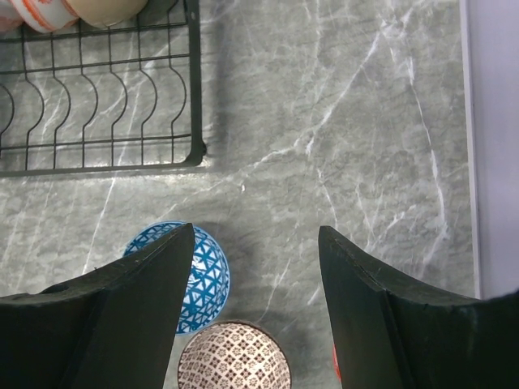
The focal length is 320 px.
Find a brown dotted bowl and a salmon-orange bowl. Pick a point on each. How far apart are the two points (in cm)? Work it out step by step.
Brown dotted bowl: at (229, 356), depth: about 33.2 cm
Salmon-orange bowl: at (45, 15), depth: about 31.8 cm
Gap in the image plane: about 39.5 cm
Depth gap = 33.2 - 31.8 = 1.4 cm
Straight-line distance = sqrt(gap in the image plane^2 + depth gap^2) = sqrt(39.5^2 + 1.4^2) = 39.5 cm
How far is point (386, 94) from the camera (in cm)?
36.6
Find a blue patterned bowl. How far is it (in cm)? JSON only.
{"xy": [206, 296], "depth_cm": 36.2}
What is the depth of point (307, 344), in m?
0.37
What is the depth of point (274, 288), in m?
0.38
